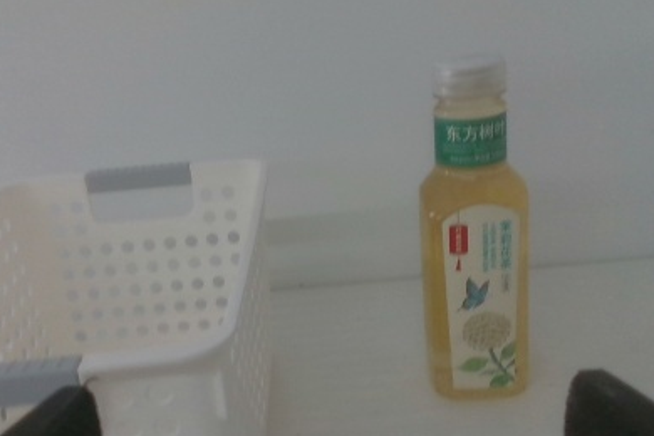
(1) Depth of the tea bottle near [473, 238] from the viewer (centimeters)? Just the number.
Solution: 41.1
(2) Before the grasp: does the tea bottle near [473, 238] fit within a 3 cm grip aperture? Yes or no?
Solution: no
